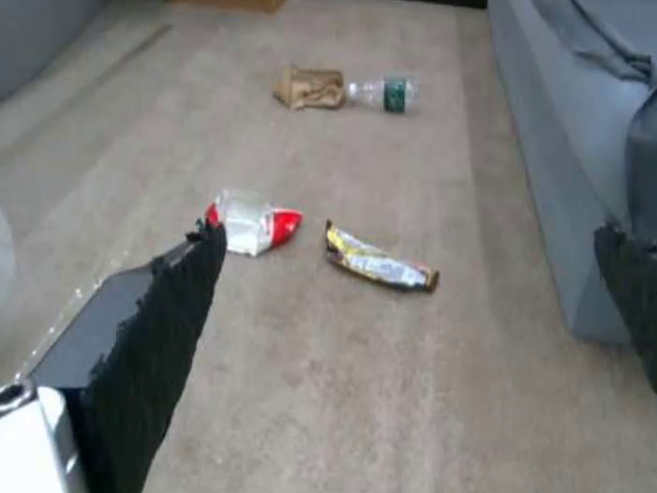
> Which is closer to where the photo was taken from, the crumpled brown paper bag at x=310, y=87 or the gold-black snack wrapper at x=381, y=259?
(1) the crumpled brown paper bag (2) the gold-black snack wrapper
(2)
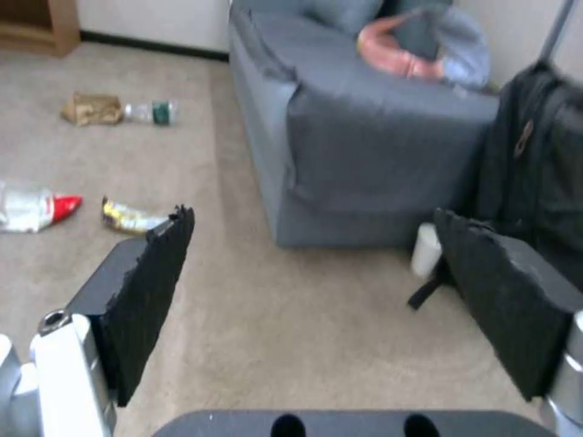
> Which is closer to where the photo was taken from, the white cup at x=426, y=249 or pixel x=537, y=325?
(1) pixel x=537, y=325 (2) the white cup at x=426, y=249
(1)
